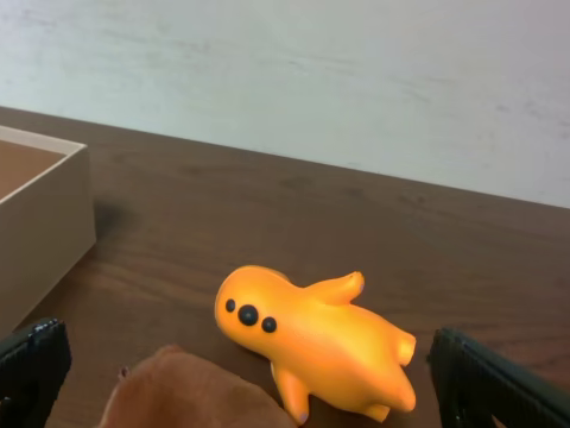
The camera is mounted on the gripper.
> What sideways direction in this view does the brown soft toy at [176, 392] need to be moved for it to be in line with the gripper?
Right
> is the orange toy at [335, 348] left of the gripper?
Nope
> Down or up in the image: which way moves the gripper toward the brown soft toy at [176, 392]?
Down
